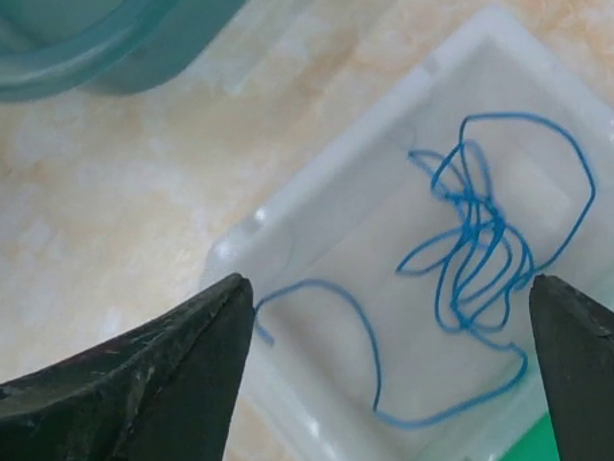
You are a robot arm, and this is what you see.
Input: Distance of point [315, 383] from the lens?
Output: It's roughly 0.259 metres from the lens.
Input: i need the depth for point [286, 62]
Output: 0.312 metres from the camera.
Input: how far is point [94, 285] from point [315, 383] in real life
Output: Approximately 0.129 metres.
Input: How far off is point [182, 103] from whoever took this picture?
Output: I'd say 0.323 metres.
Input: What's the camera's distance to point [94, 285]?
Output: It's roughly 0.316 metres from the lens.
Input: Guess how far point [233, 134] is from the lens.
Output: Its depth is about 0.312 metres.
Input: How far back from the lens is point [179, 216]?
Output: Estimated at 0.311 metres.
Input: Point [319, 93] — depth?
Output: 0.305 metres, roughly.
